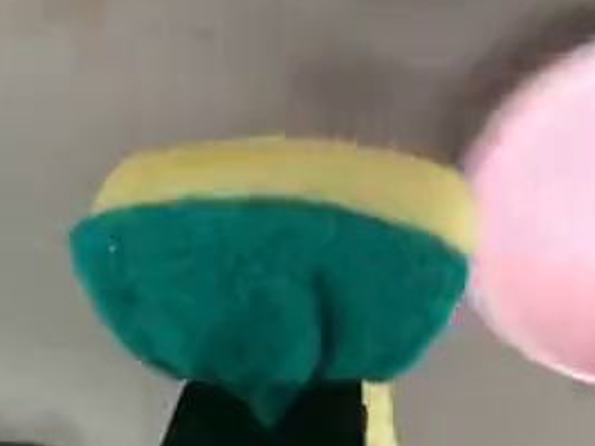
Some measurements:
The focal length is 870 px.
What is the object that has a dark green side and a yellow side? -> It is a sponge.
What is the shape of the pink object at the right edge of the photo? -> Round, with a curved edge
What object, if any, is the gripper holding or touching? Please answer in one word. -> Sponge
What's the actual width across the sponge at (270, 274), in cm? -> 6 centimetres
